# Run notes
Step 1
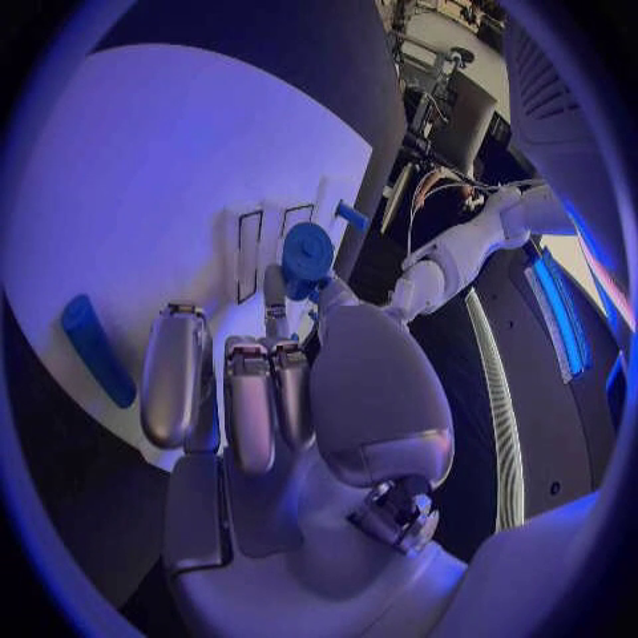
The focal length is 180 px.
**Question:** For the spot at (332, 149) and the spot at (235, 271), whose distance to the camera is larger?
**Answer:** The spot at (332, 149).

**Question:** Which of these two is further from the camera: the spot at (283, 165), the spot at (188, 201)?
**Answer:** The spot at (283, 165).

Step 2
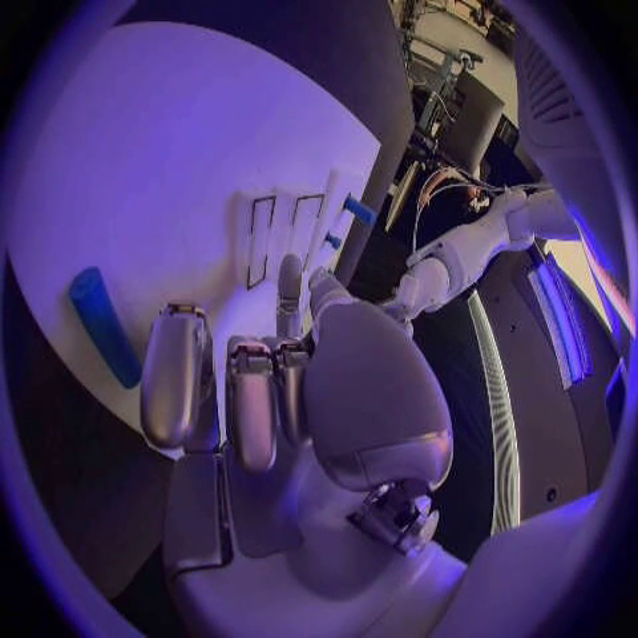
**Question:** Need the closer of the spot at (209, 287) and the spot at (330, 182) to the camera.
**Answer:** The spot at (209, 287).

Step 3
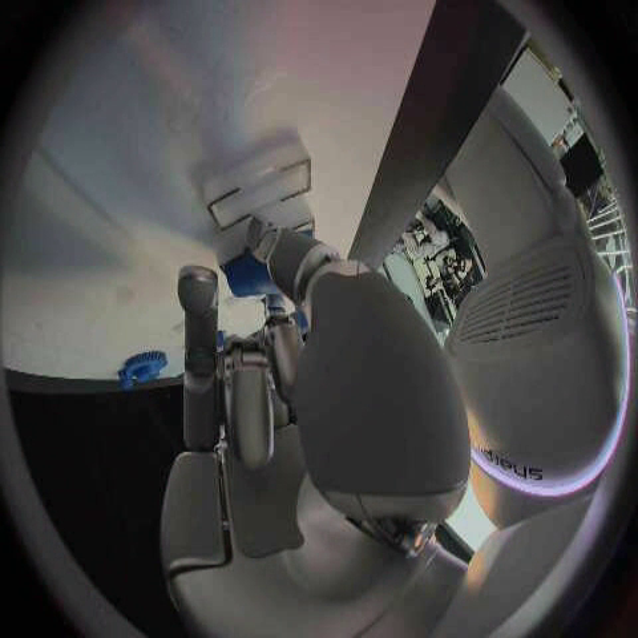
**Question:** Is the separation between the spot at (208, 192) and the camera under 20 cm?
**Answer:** Yes.

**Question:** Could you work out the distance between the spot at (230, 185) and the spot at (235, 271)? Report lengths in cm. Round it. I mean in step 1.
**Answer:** 4 cm.

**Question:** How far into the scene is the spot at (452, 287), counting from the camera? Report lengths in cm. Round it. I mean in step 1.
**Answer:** 32 cm.

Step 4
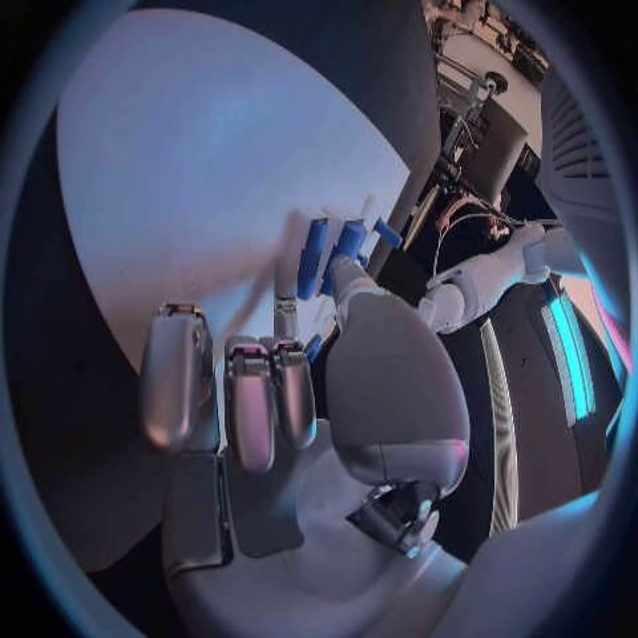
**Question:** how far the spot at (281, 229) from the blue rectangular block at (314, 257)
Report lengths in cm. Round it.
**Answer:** 3 cm.

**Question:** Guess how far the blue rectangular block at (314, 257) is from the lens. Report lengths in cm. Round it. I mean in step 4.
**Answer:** 12 cm.

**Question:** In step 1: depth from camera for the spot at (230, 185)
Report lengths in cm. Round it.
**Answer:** 9 cm.

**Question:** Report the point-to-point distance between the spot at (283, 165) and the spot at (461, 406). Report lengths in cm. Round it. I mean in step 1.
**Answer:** 175 cm.

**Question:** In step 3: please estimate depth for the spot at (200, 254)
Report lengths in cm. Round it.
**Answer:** 11 cm.

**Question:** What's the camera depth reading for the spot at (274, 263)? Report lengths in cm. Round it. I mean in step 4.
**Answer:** 13 cm.

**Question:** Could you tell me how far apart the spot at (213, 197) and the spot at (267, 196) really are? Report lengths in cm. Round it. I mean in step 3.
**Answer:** 3 cm.

